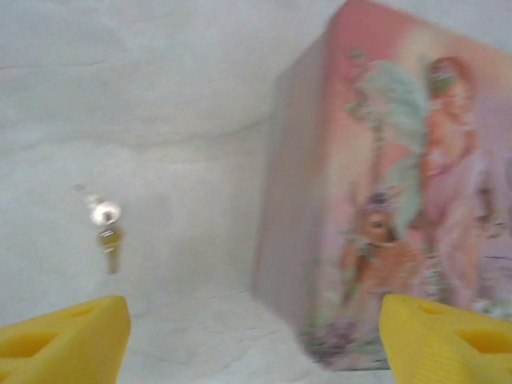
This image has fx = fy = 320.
### Would panning the wrist camera slightly right bring the key at (108, 232) nearer the image centre?
no

### If a crop mistakenly cut the key at (108, 232) out of the photo, which half was kept, right or left?
right

